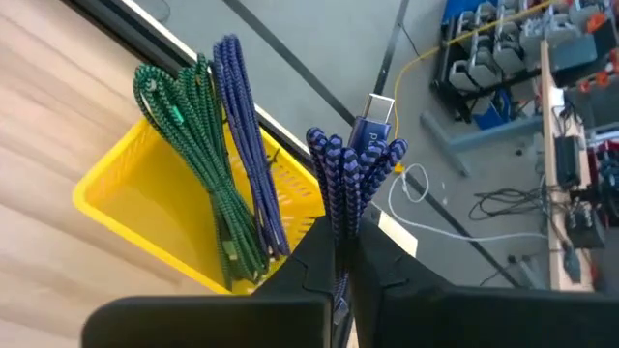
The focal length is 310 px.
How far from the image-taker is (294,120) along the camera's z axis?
1.500 m

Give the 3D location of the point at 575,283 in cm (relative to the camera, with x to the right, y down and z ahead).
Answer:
(100.1, 40.0, 115.4)

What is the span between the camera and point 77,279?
192 millimetres

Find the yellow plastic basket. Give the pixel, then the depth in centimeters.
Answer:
(146,204), 22.3 centimeters

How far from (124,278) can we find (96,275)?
16mm

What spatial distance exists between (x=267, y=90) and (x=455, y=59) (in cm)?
178.7

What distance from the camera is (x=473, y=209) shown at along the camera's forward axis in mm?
2545

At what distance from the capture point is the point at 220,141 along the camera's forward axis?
0.667ft

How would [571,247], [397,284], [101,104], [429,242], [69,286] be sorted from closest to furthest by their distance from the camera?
[397,284] < [69,286] < [101,104] < [571,247] < [429,242]

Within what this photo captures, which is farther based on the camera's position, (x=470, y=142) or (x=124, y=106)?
(x=470, y=142)

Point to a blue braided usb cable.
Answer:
(353, 174)

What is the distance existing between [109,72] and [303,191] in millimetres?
172

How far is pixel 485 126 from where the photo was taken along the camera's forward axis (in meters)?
2.633

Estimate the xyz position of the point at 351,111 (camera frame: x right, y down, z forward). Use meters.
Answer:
(0.255, -0.367, 1.784)

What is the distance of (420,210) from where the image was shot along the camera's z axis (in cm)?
204.1

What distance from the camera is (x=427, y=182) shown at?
216.7 cm

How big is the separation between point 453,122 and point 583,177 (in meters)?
1.282

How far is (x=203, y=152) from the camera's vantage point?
0.196 metres

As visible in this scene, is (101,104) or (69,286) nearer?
(69,286)
